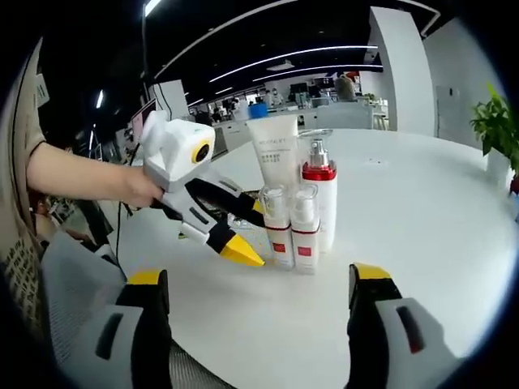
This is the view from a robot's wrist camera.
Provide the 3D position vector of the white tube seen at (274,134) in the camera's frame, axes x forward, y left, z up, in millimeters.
(183, -18, 67)
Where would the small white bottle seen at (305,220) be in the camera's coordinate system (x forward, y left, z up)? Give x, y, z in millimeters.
(158, -45, -26)
